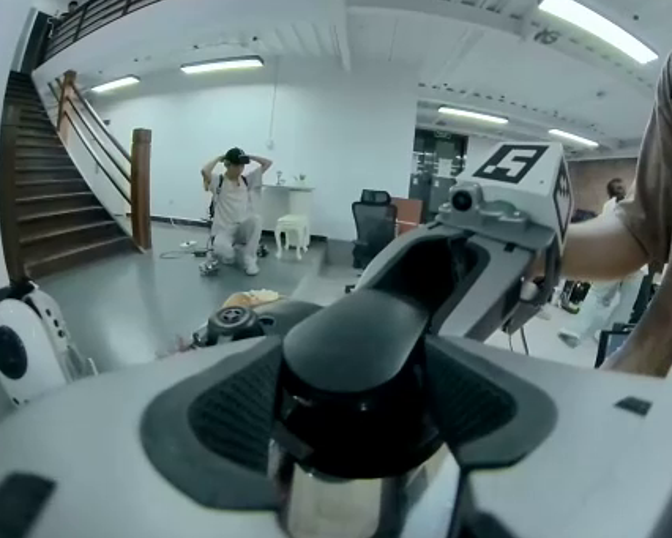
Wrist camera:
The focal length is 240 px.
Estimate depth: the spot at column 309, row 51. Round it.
Seen from the camera, the spot at column 309, row 51 lies at a depth of 2.3 m.
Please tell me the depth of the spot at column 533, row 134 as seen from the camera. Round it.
Looking through the camera, the spot at column 533, row 134 is about 3.5 m away.
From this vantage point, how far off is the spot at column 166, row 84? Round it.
The spot at column 166, row 84 sits 2.6 m from the camera.
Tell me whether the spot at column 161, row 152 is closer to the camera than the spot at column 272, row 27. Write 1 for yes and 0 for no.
0
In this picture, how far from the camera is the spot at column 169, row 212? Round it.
Seen from the camera, the spot at column 169, row 212 lies at a depth of 3.4 m.
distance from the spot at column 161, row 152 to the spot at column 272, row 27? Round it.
In the real scene, the spot at column 161, row 152 and the spot at column 272, row 27 are separated by 2.6 m, point to point.
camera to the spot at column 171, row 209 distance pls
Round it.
From where the picture was taken, the spot at column 171, row 209 is about 3.4 m away.
